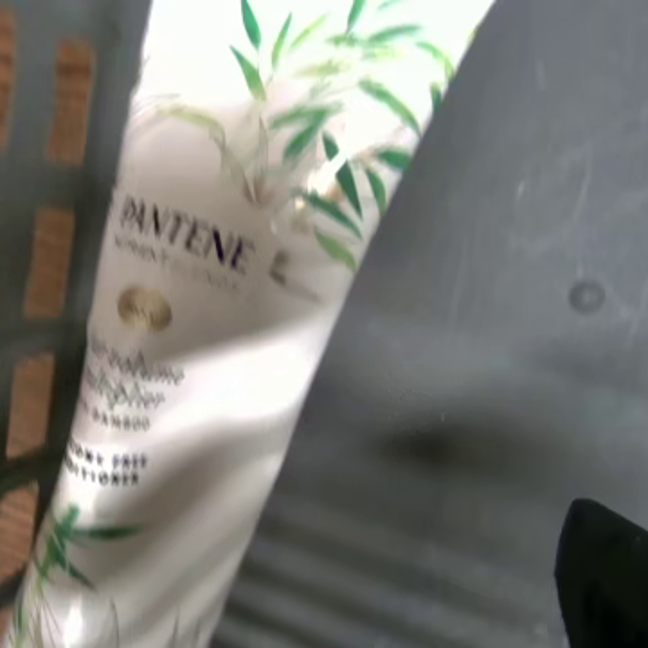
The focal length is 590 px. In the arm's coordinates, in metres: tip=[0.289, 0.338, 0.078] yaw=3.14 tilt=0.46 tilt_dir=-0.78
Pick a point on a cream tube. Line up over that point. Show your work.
Cream tube: at (288, 92)
Where the gripper would land: (330, 433)
Gap right in the image ≈ -0.003 m
Gap up in the image ≈ 0.075 m
Image right, in the arm's axes = (cos(yaw), sin(yaw)) = (cos(3.14), sin(3.14)) = (-1.000, 0.002)
Image up, in the arm's axes = (-sin(yaw), cos(yaw)) = (-0.002, -1.000)
Move = gap right * image right + gap up * image up = -0.003 * (-1.000, 0.002) + 0.075 * (-0.002, -1.000) = (0.003, -0.075) m
Goal = tip + move = (0.289, 0.338) + (0.003, -0.075) = (0.292, 0.263) m
Length of the move = sqrt(0.003^2 + (-0.075)^2) = 0.075 m
Already lined up (within 0.02 m)? 0.075 >= 0.02, so no
